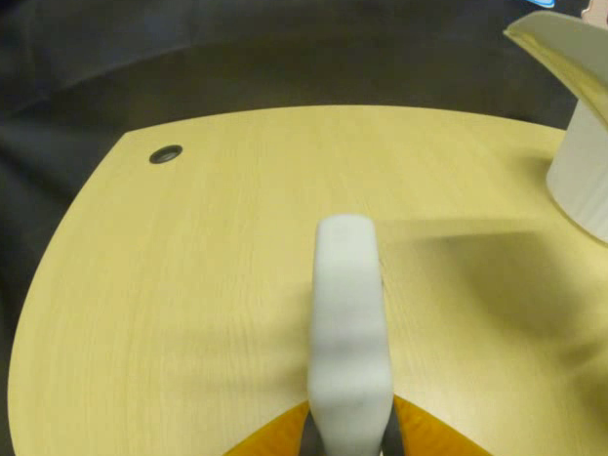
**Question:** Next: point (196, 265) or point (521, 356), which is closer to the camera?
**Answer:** point (521, 356)

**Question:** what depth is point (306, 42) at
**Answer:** 0.404 m

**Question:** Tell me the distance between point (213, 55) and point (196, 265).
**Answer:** 0.379 m

